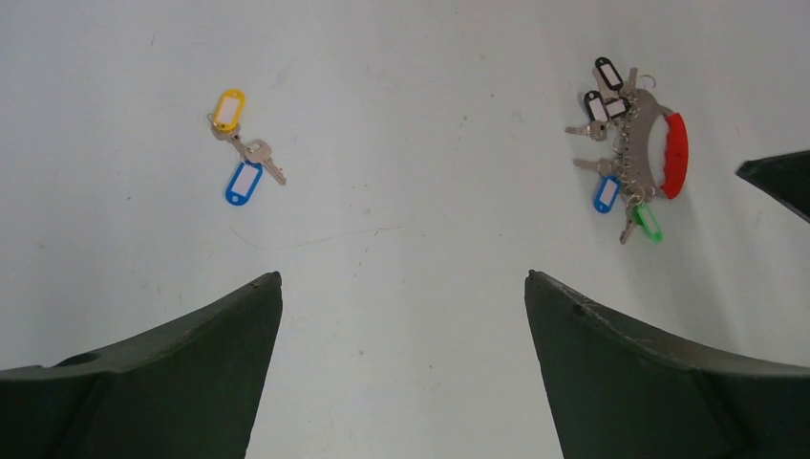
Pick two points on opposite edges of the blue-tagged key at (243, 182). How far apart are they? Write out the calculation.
Real size ≈ 4.4 cm
Edges: (233, 203), (253, 163)
Apparent size = √((253 − 233)² + (203 − 163)²) = 45 px
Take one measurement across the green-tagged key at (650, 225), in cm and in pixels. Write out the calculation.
Real size ≈ 4.8 cm
Edges: (639, 205), (659, 242)
Apparent size = √((659 − 639)² + (242 − 205)²) = 42 px
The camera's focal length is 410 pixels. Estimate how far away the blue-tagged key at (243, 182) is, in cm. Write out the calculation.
Depth = focal length × real size ÷ apparent size = 410 × 4.4 ÷ 45 = 40.1 cm
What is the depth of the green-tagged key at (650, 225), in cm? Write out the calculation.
Depth = focal length × real size ÷ apparent size = 410 × 4.8 ÷ 42 = 46.9 cm
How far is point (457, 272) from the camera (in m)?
0.415
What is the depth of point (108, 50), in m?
0.402
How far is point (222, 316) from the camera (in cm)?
10.0
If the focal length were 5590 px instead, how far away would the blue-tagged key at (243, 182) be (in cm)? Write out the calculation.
Depth = focal length × real size ÷ apparent size = 5590 × 4.4 ÷ 45 = 546.6 cm
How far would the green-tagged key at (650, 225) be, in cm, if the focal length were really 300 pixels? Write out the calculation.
Depth = focal length × real size ÷ apparent size = 300 × 4.8 ÷ 42 = 34.3 cm
